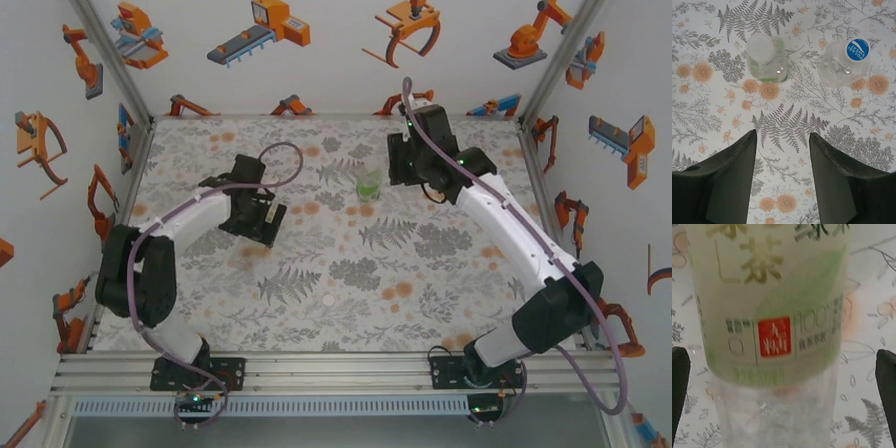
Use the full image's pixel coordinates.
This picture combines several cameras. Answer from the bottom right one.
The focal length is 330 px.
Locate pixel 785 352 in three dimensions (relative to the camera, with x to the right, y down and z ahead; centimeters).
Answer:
(0.1, 0.6, 12.6)

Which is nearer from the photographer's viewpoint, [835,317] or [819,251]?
[819,251]

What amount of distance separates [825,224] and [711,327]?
0.185ft

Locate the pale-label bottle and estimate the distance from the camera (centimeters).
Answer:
(764,237), 10.2 centimeters

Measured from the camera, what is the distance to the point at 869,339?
7.55 inches

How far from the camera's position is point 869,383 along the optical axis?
211mm

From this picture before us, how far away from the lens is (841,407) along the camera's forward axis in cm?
22.4

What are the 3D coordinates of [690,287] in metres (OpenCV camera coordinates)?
(-0.050, -0.026, 0.175)

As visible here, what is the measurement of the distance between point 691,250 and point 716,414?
14.8 centimetres

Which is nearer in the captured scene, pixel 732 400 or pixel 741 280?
pixel 741 280

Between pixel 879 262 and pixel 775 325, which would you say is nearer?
pixel 775 325

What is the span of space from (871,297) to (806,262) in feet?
0.25

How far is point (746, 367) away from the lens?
12.9 cm

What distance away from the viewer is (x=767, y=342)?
0.400 ft

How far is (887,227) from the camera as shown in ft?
0.51

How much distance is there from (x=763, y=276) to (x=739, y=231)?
1.7 cm

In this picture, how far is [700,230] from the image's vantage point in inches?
4.00

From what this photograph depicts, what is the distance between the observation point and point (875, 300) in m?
0.18
